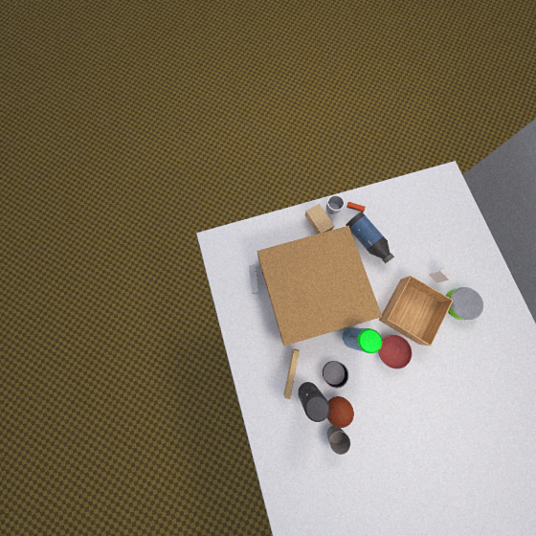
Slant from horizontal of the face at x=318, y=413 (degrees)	0
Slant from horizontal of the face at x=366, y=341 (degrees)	1
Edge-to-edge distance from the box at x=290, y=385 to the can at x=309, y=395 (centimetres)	1.9
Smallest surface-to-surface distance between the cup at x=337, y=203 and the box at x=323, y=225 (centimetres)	1.4
